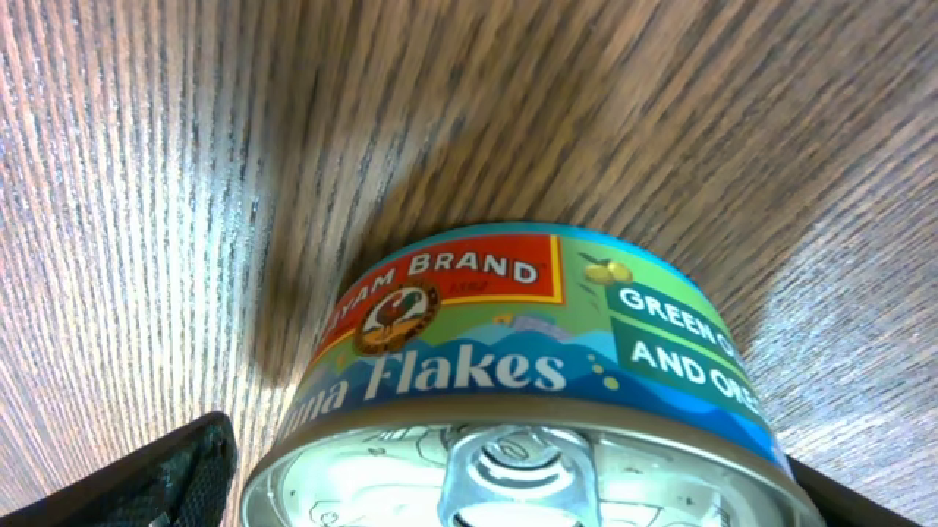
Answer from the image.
the can L-R distance from jaws: 0.7 cm to the right.
vertical aim offset for the can, gripper frame: 3.6 cm up.
